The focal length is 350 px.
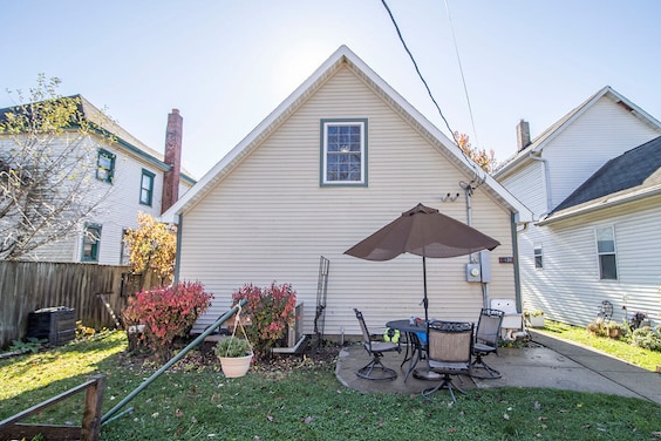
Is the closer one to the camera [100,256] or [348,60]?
[348,60]

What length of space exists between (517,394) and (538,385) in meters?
0.68

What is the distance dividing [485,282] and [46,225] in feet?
35.8

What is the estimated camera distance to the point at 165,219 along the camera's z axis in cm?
834

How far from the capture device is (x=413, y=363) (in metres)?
5.48

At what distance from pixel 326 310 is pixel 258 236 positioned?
2382mm

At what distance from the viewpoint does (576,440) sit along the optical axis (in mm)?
3421

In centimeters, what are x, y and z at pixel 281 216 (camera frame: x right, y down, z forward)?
(-116, -9, 835)

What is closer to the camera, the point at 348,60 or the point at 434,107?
the point at 434,107

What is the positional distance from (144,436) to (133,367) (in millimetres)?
3046

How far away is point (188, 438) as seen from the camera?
3548 millimetres

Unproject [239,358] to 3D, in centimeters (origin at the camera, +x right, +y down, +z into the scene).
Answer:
(-115, 176, 438)

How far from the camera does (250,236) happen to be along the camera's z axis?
8.33 m

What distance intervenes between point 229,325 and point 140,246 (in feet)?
17.3

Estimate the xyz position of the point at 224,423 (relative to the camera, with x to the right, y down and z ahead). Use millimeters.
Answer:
(-1198, 2307, 3866)

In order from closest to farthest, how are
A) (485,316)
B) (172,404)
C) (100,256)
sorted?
(172,404) < (485,316) < (100,256)

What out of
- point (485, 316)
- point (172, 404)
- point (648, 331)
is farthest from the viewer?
point (648, 331)

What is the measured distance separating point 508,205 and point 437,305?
2.80 m

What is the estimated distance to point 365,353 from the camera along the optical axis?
22.7 ft

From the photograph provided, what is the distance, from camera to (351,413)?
409cm

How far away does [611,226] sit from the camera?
9653mm

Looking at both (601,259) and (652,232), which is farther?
(601,259)

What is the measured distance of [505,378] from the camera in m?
5.27
